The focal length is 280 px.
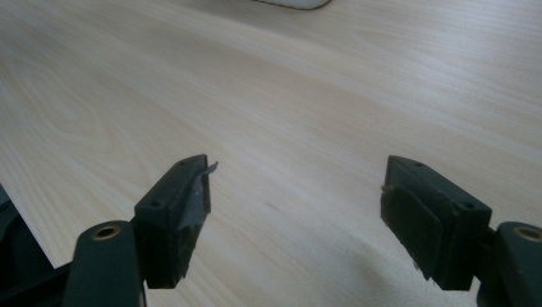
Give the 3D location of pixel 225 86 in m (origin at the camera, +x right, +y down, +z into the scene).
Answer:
(-0.034, -0.051, 0.213)

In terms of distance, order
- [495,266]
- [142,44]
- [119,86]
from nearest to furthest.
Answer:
[495,266] → [119,86] → [142,44]

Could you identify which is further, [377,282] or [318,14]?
[318,14]

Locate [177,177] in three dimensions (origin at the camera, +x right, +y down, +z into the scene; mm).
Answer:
(-28, 7, 82)

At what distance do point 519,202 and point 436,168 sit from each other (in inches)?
1.49

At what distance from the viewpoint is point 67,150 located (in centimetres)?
19.9

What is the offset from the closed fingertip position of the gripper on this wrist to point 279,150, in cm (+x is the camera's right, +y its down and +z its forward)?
(-0.3, -0.8, 5.9)

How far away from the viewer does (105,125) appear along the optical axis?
208mm

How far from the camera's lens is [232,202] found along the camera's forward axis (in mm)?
156

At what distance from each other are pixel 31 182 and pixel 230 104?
14.5 cm

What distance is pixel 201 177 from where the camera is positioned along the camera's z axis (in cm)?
9.2

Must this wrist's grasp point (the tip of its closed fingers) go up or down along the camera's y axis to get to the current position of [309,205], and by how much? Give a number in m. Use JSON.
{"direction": "down", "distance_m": 0.021}

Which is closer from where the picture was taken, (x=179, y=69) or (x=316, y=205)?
(x=316, y=205)

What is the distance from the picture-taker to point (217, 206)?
0.511ft

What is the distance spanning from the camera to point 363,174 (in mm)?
154

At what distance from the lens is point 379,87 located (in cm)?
18.9

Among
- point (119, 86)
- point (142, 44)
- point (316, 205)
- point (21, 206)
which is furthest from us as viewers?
point (142, 44)

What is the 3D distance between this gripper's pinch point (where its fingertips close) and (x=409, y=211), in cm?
4.6

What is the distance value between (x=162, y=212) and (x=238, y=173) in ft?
0.328

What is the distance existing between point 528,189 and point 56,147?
0.958 ft

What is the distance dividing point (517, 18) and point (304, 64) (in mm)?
162

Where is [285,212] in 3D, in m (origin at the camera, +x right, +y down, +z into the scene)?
(0.008, 0.032, 0.148)

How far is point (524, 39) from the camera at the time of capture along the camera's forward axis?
0.635 ft

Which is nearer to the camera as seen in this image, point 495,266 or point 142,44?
point 495,266

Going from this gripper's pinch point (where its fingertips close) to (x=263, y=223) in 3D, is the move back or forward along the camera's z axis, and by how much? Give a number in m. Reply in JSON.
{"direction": "forward", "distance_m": 0.034}

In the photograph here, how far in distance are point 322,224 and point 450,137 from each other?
0.091 meters

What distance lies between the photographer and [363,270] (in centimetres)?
12.6
